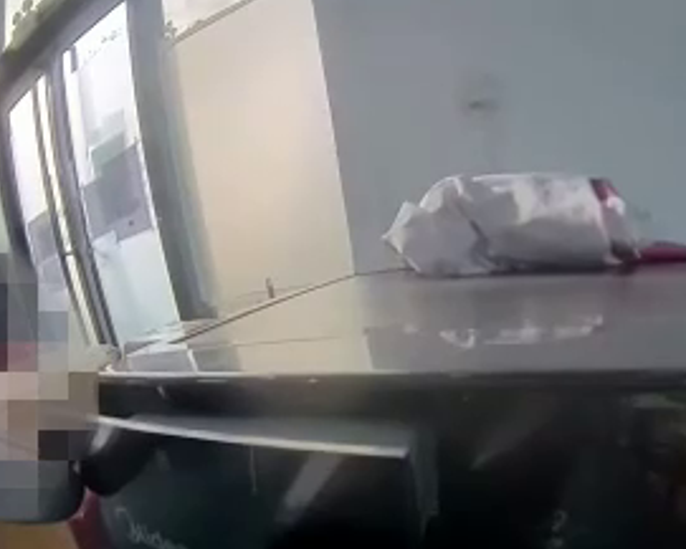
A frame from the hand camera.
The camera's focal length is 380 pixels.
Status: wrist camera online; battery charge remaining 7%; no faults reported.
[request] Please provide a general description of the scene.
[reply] A crumpled, whitish bag with a dark red part lies on a flat, glossy, dark surface in front of a pale wall. Bright windows are visible on the left, and a dark front with light lettering appears below the surface. The area at the left edge is obscured by pixelation.
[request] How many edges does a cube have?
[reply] Twelve
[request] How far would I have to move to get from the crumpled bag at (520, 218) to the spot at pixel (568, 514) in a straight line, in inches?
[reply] The distance is about 12.1 in.
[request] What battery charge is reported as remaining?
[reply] 7%
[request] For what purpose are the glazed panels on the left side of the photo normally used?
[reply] Letting in daylight
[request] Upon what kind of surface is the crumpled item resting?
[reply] A flat, glossy, dark surface
